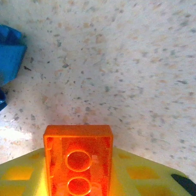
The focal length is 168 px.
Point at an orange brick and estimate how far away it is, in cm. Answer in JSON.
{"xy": [78, 160], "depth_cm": 8.7}
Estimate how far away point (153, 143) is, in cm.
10.3
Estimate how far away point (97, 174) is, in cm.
9.0
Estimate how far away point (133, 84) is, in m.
0.093
